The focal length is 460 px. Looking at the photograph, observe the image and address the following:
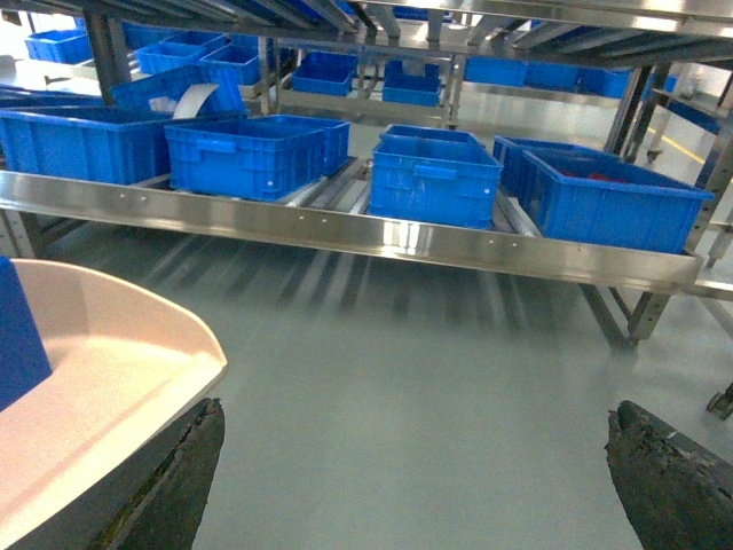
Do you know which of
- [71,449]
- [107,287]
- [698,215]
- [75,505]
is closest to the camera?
[75,505]

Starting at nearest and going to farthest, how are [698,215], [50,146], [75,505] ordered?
1. [75,505]
2. [698,215]
3. [50,146]

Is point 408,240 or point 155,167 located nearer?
point 408,240

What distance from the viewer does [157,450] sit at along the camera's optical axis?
0.268ft

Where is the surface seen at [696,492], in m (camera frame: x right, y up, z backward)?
(0.052, -0.034, -0.074)

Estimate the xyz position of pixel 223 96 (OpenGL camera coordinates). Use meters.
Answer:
(-0.593, 0.735, -1.792)

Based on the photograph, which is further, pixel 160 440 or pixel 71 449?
pixel 71 449

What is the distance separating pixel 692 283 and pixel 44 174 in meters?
1.606

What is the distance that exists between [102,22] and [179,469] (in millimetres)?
1644

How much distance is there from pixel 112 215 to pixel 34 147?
0.281 meters

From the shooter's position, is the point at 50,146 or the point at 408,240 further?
the point at 50,146

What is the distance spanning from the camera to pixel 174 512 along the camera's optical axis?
8.0 centimetres

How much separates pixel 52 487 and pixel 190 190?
1194 millimetres

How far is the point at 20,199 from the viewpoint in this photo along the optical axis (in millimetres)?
1193

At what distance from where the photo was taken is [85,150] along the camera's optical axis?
1.171 meters

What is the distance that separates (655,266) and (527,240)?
27.5 centimetres

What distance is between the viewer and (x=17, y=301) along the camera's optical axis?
24.5 cm

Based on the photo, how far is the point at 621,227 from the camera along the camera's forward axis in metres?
1.006

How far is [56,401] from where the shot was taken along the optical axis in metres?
0.255

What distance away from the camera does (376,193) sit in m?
1.145

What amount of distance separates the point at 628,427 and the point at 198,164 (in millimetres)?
1314

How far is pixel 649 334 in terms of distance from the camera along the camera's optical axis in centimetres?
116.7

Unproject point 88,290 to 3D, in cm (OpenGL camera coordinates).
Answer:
(-17.8, -0.4, -28.4)
